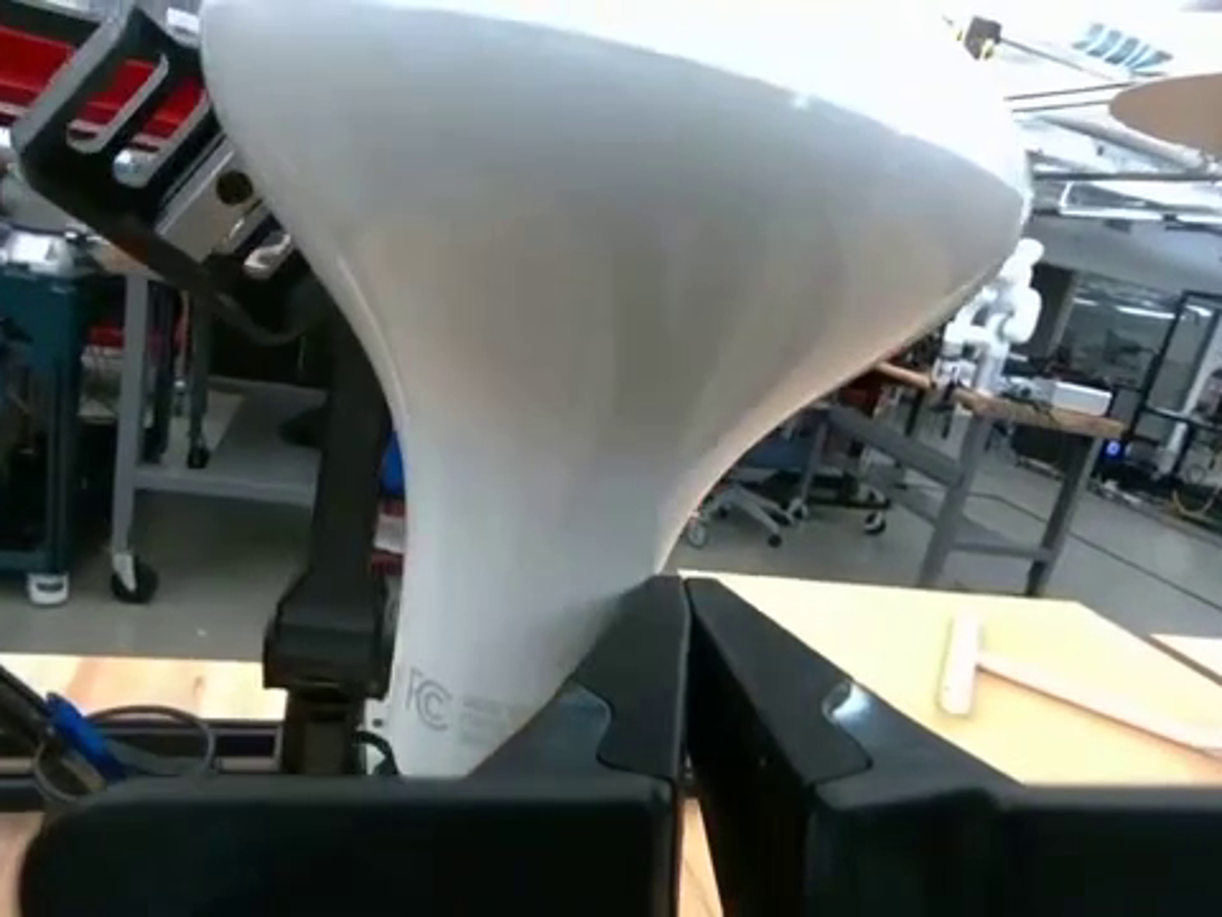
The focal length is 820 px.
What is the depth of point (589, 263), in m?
0.08
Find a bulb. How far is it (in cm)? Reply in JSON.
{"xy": [637, 205], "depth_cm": 7.7}
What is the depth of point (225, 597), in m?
2.28
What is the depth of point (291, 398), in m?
3.15
